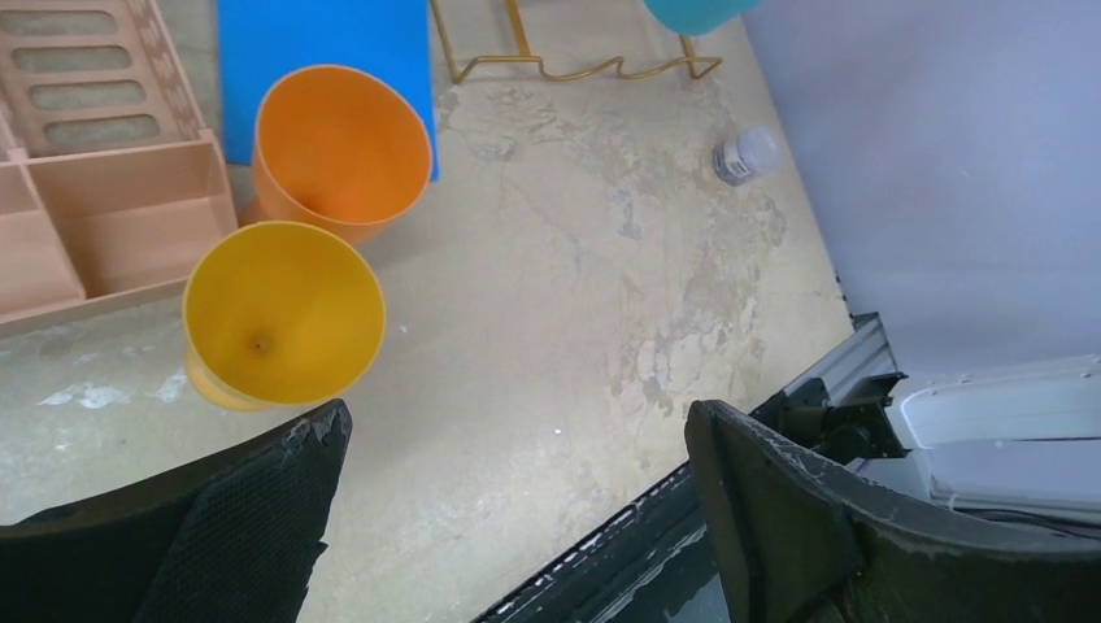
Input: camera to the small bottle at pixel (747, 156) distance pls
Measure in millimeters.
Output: 661
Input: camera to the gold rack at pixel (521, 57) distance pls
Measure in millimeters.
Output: 545
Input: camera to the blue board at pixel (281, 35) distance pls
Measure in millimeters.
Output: 417
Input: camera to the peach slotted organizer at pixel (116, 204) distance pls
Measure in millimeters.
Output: 338
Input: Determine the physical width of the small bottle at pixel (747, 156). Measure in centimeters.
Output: 5.3
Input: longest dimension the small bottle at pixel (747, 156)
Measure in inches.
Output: 3.0
